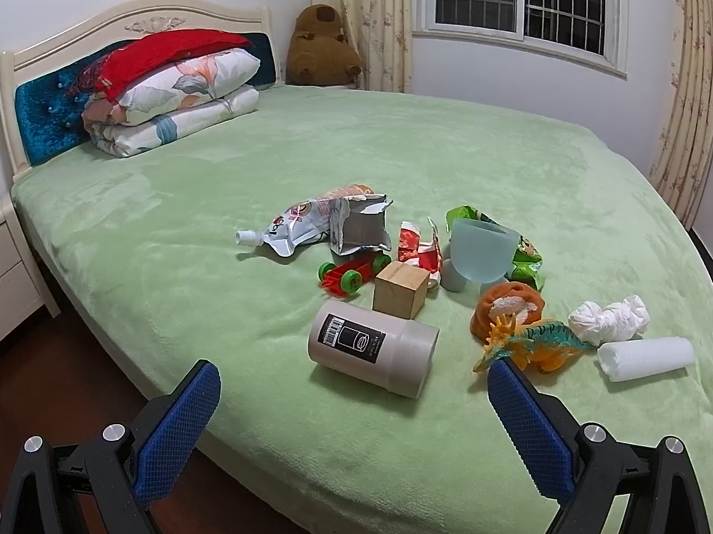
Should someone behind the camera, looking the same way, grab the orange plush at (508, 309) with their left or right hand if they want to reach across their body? left
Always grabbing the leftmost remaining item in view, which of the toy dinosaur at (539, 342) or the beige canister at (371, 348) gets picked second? the toy dinosaur
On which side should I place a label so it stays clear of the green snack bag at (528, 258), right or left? left
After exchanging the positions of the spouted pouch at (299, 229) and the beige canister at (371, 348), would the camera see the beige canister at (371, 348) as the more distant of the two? yes
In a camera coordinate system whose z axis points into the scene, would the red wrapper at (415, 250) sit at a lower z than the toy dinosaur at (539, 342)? no
